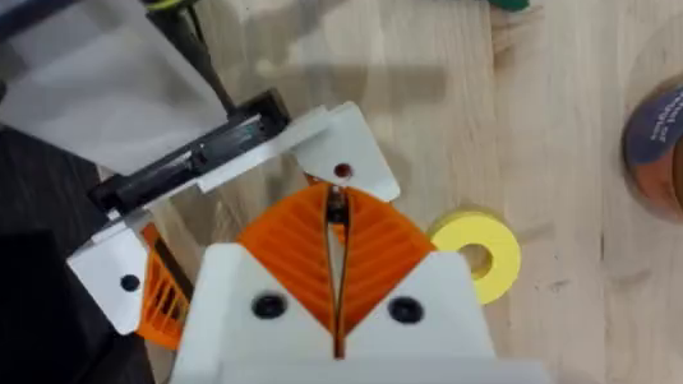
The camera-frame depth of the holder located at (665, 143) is 0.367 m.
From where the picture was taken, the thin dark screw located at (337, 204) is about 0.183 m away.
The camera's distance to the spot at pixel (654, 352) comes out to 0.483 m.
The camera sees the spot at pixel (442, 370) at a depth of 0.110 m.
